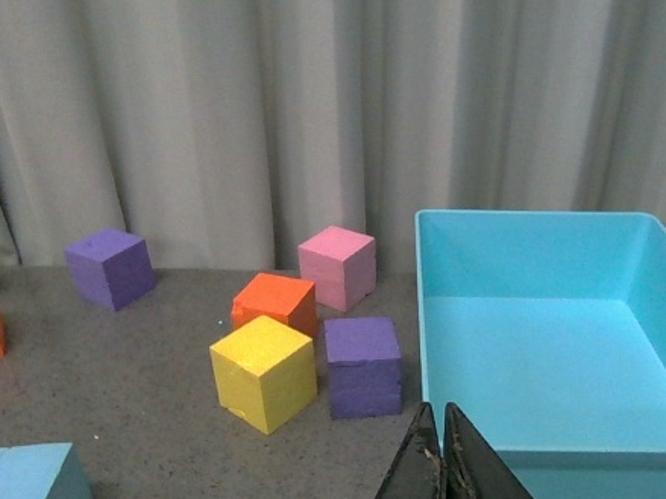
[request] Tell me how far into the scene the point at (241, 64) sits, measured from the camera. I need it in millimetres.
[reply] 633 mm
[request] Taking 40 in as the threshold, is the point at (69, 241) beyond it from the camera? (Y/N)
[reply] N
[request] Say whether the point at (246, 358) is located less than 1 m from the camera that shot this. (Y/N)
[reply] Y
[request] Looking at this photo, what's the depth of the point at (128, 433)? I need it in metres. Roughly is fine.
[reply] 0.49 m
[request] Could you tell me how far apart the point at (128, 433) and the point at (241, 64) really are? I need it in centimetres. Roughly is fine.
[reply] 37 cm
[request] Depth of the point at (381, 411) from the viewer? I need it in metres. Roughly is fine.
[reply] 0.49 m
